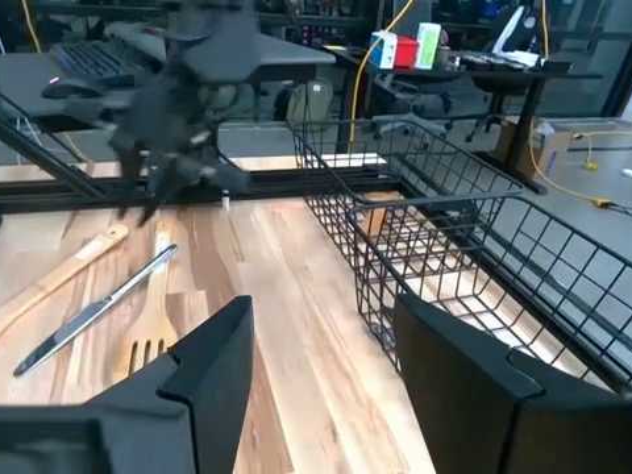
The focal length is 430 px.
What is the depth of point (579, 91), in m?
4.507
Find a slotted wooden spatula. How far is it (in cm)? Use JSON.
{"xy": [152, 336], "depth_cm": 41.2}
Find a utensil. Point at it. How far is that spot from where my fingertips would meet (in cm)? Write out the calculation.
Where the fingertips would meet: at (333, 310), depth ≈ 10.9 cm
Utensil: at (92, 311), depth ≈ 44.2 cm
Forward = object depth - fingertip depth = 44.2 - 10.9 = 33.3 cm
Right of the fingertips ≈ -21.7 cm
Down from the fingertips ≈ 5.9 cm
Distance = sqrt(forward^2 + right^2 + down^2) = sqrt(33.3^2 + (-21.7)^2 + 5.9^2) = 40.2 cm
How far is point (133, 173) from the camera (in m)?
0.419
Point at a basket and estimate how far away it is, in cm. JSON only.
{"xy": [479, 252], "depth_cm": 57.9}
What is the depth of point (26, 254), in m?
0.524
